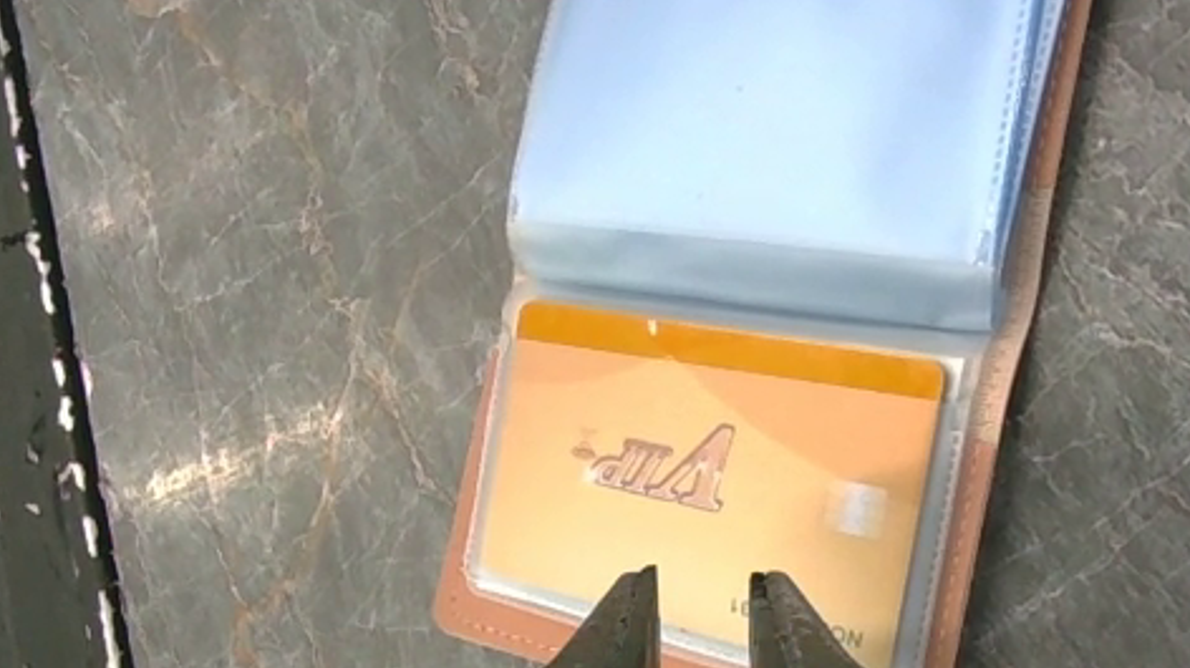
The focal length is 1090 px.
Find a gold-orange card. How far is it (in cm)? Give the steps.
Location: (707, 452)
Edge pixels: (677, 638), (732, 330)
Size in pixels = sqrt((732 - 677)^2 + (638 - 330)^2) = 313 px
Physical size: about 5.6 cm
Depth = focal length * physical size / size in pixels = 1090 * 5.6 / 313 = 19.5 cm
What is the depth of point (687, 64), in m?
0.19
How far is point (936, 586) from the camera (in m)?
0.18
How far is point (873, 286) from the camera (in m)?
0.18
